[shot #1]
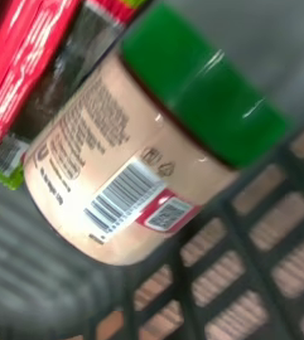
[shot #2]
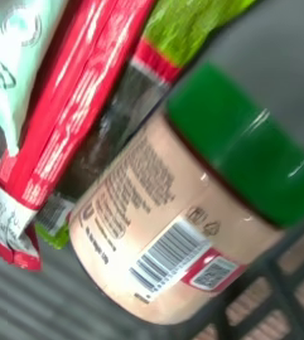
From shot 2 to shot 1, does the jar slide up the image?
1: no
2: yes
2
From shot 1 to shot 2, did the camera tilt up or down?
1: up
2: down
1
